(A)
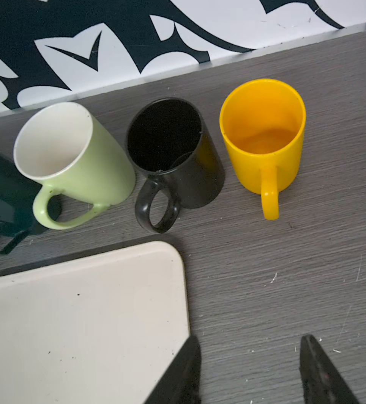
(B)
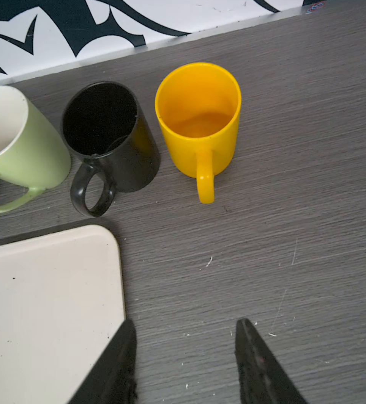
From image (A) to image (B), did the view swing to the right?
yes
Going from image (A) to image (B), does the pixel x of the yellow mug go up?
no
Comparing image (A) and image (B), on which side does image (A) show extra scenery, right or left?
left
